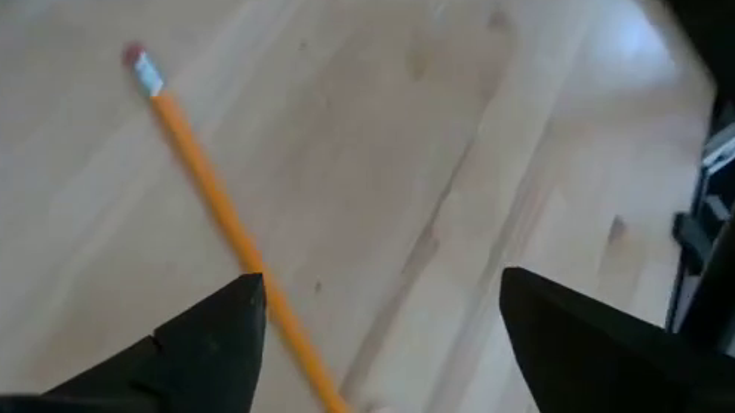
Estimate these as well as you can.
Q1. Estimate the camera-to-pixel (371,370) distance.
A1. 22.1 centimeters

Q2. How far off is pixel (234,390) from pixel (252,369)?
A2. 0.9 centimeters

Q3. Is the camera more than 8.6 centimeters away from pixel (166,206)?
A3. yes

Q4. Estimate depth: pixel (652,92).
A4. 41.9 centimeters

